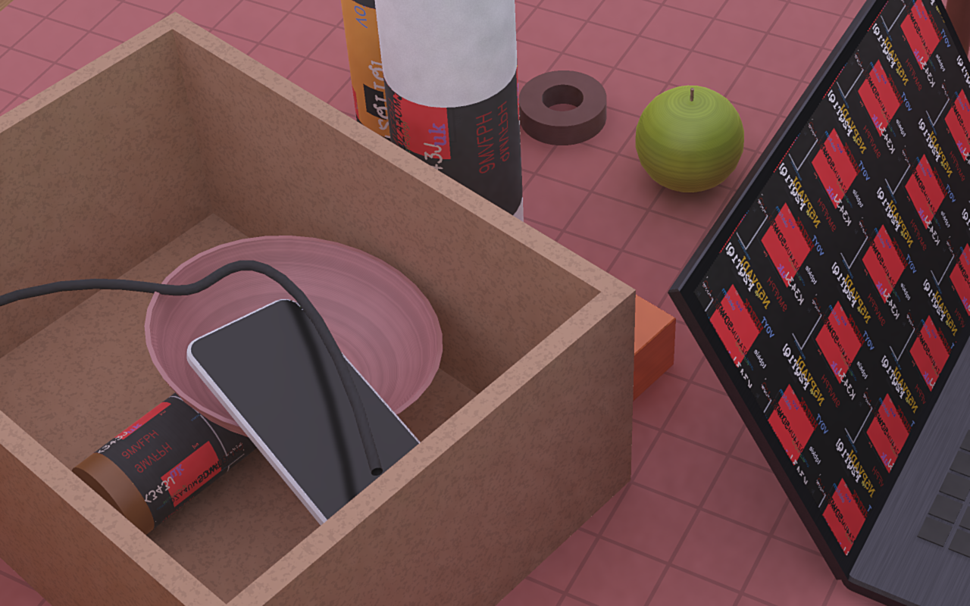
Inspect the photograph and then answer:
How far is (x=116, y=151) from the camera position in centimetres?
113.6

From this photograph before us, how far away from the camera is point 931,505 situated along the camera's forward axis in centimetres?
101.5

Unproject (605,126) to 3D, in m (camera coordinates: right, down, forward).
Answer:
(0.092, -0.135, 1.292)

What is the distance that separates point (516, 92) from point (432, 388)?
20.2cm

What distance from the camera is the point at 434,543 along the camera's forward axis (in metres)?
0.900

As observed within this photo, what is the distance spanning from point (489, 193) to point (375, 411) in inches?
9.00

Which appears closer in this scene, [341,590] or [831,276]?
[341,590]

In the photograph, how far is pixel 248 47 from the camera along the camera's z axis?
1382mm

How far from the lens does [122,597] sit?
87.8 centimetres

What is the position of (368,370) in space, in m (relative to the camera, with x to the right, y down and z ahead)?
(-0.073, 0.042, 1.057)

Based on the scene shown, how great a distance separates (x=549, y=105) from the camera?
4.298 feet

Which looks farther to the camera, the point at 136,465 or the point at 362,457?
the point at 136,465

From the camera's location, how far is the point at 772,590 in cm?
99.4

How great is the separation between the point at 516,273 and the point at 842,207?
201 millimetres

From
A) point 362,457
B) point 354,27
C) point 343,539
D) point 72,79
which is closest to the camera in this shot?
point 343,539

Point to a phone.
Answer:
(298, 404)

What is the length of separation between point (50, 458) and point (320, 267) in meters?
0.268

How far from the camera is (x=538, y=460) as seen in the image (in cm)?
94.5
